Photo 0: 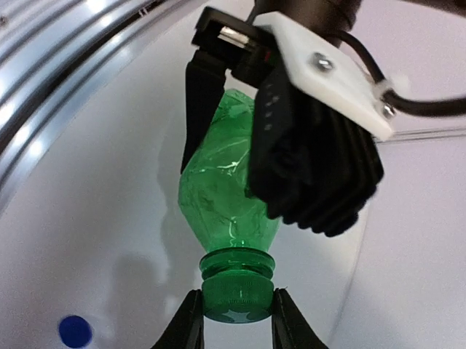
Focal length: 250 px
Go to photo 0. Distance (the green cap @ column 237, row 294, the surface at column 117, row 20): 25.9 centimetres.
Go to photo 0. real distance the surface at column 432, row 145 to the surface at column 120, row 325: 92.4 centimetres.
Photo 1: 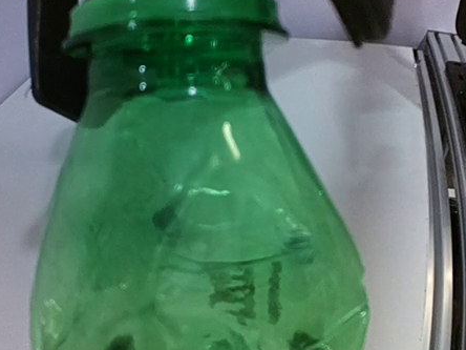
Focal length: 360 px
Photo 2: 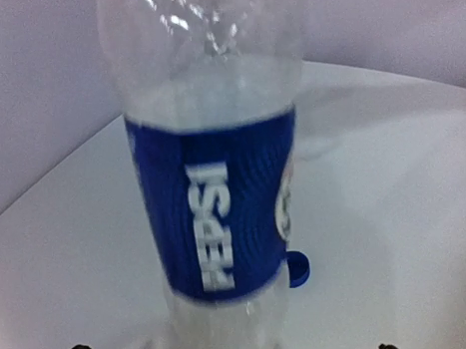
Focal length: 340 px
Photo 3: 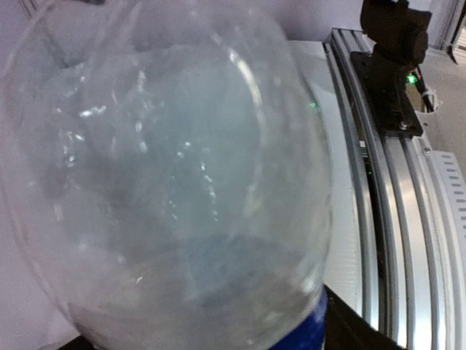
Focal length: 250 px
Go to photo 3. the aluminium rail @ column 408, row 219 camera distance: 20.9 centimetres.
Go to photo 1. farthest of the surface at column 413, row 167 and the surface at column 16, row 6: The surface at column 16, row 6.
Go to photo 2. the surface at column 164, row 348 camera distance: 25.0 centimetres.
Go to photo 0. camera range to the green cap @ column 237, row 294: 8.2 centimetres.
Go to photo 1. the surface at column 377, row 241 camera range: 27.5 centimetres.
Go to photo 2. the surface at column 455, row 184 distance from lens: 29.7 centimetres.
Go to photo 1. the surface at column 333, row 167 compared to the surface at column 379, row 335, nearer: The surface at column 379, row 335.
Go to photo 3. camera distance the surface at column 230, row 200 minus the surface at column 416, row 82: -6.7 centimetres.
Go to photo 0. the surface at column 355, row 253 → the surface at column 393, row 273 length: 12.4 centimetres.
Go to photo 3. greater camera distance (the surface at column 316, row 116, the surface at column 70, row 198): The surface at column 316, row 116.
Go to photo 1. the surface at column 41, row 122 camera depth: 49.1 centimetres.
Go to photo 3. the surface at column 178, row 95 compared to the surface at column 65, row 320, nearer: The surface at column 65, row 320.
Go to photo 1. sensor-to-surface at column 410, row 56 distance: 46.5 centimetres.
